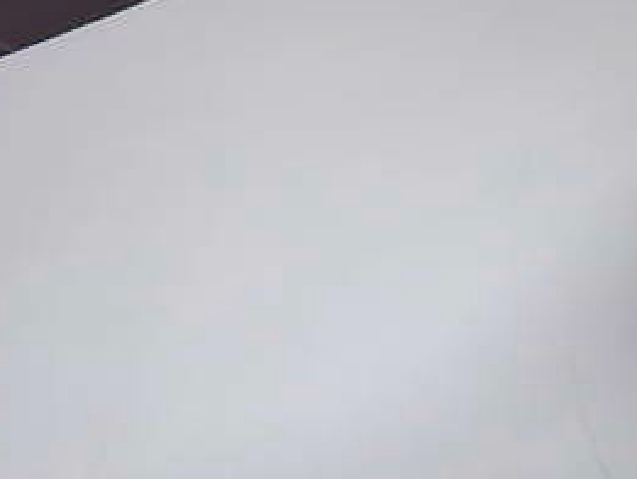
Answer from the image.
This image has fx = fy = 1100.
pixel (374, 123) camera range (centimetres) ... 37
camera-to-pixel (606, 120) distance (centimetres) ... 37
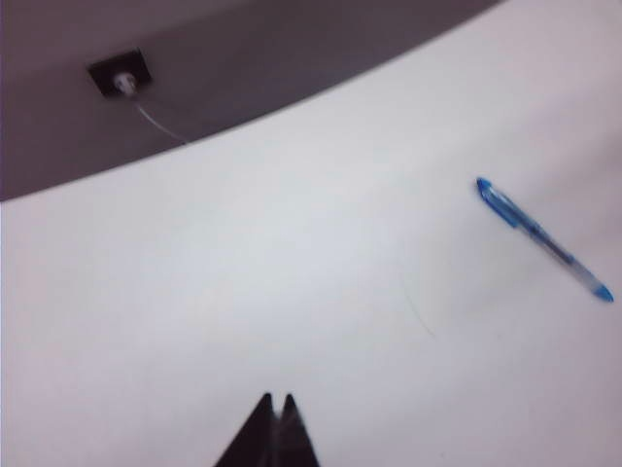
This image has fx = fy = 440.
pixel (303, 113) camera range (centimetres) ... 40
camera-to-pixel (88, 366) distance (centimetres) ... 32
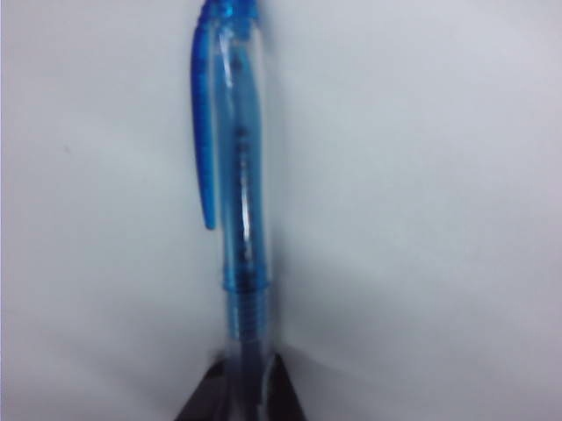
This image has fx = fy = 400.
pixel (139, 257) camera range (centimetres) ... 10
camera-to-pixel (420, 299) distance (centimetres) ... 10
